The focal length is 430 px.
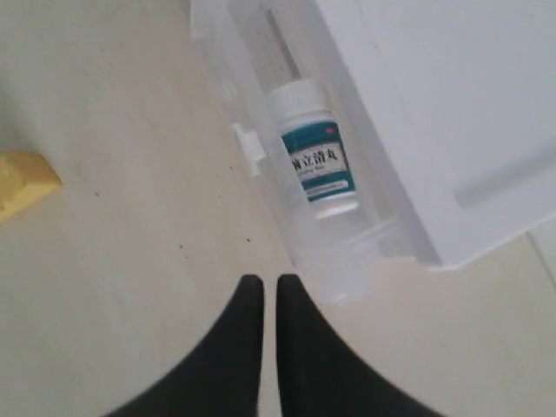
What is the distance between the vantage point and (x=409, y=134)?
0.192 meters

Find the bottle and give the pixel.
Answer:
(317,155)

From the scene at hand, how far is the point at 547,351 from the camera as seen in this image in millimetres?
447

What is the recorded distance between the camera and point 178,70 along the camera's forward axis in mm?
428

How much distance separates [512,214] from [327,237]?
0.185 metres

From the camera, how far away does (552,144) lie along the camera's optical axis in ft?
0.678

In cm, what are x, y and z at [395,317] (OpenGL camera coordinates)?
(11.7, -12.5, -42.2)

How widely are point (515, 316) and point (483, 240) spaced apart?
12.77 inches

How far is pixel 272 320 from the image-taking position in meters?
0.109

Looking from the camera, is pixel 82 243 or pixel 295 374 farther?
pixel 82 243

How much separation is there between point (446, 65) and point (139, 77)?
0.306 metres

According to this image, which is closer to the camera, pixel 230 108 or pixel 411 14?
pixel 411 14

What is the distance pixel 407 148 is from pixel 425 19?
0.222 ft

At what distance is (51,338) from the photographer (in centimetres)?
35.8

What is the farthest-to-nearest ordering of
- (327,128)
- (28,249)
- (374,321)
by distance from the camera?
(374,321) → (28,249) → (327,128)

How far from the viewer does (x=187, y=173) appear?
0.410 meters

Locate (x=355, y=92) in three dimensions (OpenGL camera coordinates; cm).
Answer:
(3.5, 4.4, -19.3)

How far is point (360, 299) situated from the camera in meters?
0.419
